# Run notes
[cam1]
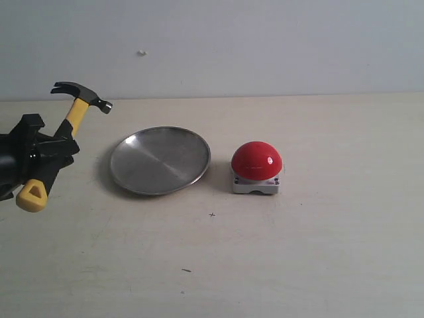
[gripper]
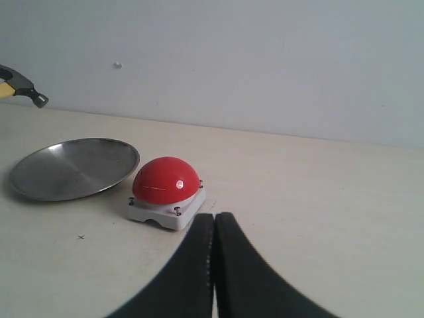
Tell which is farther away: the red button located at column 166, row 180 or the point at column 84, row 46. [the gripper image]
point at column 84, row 46

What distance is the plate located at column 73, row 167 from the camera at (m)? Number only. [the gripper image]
0.589

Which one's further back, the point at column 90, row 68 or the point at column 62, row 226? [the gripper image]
point at column 90, row 68

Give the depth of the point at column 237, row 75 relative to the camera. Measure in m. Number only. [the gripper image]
0.684

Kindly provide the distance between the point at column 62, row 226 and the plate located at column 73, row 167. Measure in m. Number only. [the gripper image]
0.170

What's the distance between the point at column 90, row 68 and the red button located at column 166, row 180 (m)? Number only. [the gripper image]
0.498

